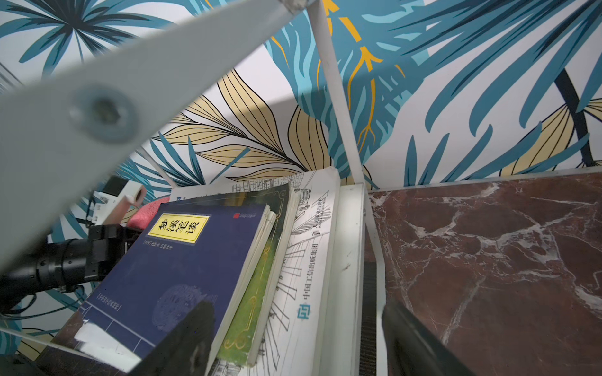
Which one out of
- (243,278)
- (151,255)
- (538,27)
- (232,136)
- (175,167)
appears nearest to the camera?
(243,278)

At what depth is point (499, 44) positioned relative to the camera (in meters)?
0.29

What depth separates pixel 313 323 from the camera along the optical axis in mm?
148

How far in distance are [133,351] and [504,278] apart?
410 millimetres

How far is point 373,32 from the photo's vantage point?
1.031ft

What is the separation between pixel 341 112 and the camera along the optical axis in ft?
0.63

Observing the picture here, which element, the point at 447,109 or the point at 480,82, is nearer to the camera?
the point at 480,82

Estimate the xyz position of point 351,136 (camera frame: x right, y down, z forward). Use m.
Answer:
(0.049, -0.046, 0.209)

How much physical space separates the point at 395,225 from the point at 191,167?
20.51 inches

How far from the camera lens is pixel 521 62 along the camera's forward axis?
30.0 centimetres

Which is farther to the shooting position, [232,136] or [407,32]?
[232,136]

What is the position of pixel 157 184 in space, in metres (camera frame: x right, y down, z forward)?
(-0.453, -0.009, 0.677)

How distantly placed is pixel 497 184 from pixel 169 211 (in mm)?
517

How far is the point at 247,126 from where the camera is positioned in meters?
0.46

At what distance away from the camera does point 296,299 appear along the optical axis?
16.3 cm

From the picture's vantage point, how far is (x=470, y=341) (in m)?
0.26

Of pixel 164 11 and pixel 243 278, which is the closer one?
pixel 243 278

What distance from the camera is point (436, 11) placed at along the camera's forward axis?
0.937 ft

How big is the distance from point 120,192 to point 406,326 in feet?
1.33

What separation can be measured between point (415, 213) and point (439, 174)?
10.6 centimetres

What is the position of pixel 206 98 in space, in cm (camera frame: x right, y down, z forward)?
(-19.4, -17.3, 44.1)

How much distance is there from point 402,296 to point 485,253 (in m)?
0.13

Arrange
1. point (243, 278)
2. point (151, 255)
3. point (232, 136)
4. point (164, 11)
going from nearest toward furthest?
1. point (243, 278)
2. point (151, 255)
3. point (164, 11)
4. point (232, 136)
